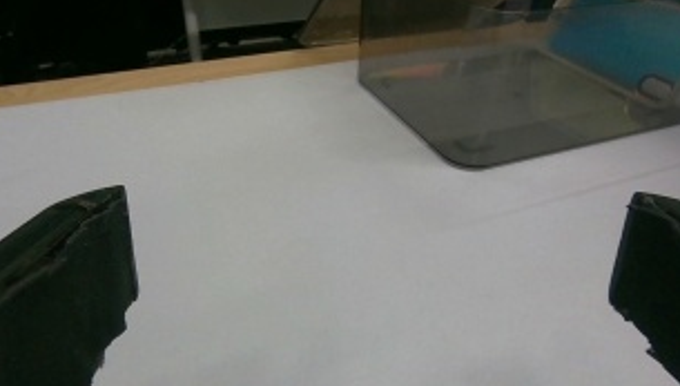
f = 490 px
Q1. Estimate the distance from the camera to point (257, 59). Use centimeters. Digits only.
A1. 49.7

Q2. Compare the depth of point (634, 34) and point (469, 259); which is closer to the camera?
A2. point (469, 259)

Q3. i need the depth for point (344, 179)
Use centimeters. Digits only.
A3. 29.6

Q4. Where along the depth axis is point (366, 335), counting from the camera in centimeters? Digits only.
A4. 20.3

Q5. Say the depth of the phone at pixel (625, 32). Use centimeters. Digits only.
A5. 28.9

Q6. camera to point (567, 242) distance pls
Use centimeters. Digits only.
A6. 25.7

